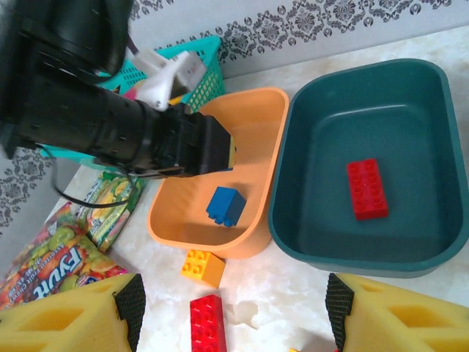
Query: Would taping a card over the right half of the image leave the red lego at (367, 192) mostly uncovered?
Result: No
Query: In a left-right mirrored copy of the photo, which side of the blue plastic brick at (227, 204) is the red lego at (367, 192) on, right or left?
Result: Left
